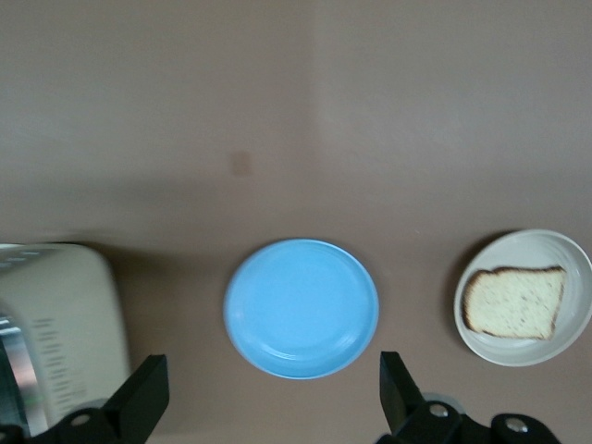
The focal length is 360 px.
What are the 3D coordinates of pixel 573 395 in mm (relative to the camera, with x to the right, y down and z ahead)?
(421, 261, 548)

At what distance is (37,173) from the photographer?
43.7cm

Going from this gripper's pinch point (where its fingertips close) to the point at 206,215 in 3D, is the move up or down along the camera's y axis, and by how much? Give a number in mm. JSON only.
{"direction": "up", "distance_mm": 75}

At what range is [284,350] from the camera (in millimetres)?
496

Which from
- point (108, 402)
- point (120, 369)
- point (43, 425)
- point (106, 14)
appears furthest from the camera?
point (120, 369)

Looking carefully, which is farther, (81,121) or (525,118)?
(525,118)

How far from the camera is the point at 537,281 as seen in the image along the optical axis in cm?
48.6

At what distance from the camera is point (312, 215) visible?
46.8 cm

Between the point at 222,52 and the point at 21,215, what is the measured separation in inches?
12.69

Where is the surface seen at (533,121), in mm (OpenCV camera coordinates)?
(303, -135, 459)

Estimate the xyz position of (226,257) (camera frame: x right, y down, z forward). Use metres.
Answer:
(-0.096, 0.042, 0.473)

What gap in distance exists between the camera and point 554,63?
17.56 inches

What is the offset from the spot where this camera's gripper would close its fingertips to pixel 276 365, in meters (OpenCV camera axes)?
(-0.021, 0.130, 0.327)

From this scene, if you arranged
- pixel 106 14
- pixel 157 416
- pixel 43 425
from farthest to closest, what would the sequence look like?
pixel 106 14 → pixel 43 425 → pixel 157 416

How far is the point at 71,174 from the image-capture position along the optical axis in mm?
440

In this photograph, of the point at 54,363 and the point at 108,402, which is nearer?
the point at 108,402

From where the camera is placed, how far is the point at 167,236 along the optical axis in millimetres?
463

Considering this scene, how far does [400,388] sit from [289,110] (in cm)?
37.8

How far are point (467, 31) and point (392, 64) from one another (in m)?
0.10

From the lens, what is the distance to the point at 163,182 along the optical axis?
44.8 cm

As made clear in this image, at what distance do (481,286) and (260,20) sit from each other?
1.444 ft

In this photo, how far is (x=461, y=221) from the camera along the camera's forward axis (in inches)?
18.94

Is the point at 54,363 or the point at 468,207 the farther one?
the point at 468,207

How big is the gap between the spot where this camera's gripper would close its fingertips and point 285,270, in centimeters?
30.9

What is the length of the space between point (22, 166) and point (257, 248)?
0.30m

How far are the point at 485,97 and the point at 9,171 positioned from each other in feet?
1.96

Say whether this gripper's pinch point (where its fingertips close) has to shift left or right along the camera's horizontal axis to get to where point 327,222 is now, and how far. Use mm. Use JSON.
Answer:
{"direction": "right", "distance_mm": 48}
